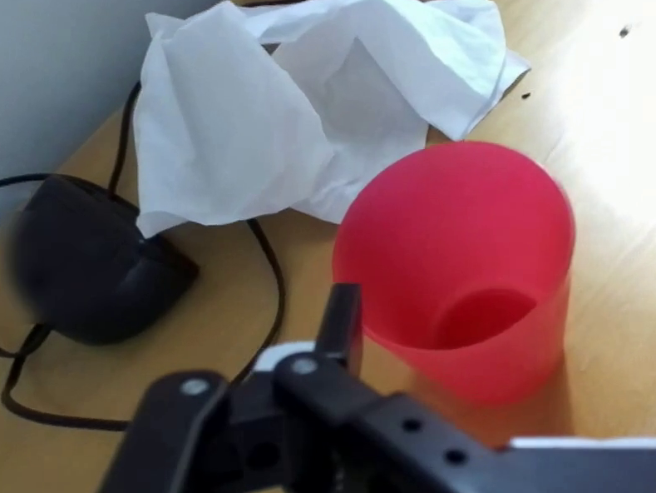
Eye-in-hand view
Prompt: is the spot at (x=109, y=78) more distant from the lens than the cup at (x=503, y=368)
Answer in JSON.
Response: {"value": true}

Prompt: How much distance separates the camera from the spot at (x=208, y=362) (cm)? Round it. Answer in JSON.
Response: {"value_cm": 31}

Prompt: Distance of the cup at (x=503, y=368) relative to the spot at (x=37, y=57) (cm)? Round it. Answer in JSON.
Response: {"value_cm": 38}

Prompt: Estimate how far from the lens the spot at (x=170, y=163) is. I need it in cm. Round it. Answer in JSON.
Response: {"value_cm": 31}

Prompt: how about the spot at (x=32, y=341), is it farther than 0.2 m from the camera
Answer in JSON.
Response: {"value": true}

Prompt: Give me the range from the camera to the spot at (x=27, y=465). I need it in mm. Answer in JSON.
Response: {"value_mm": 319}

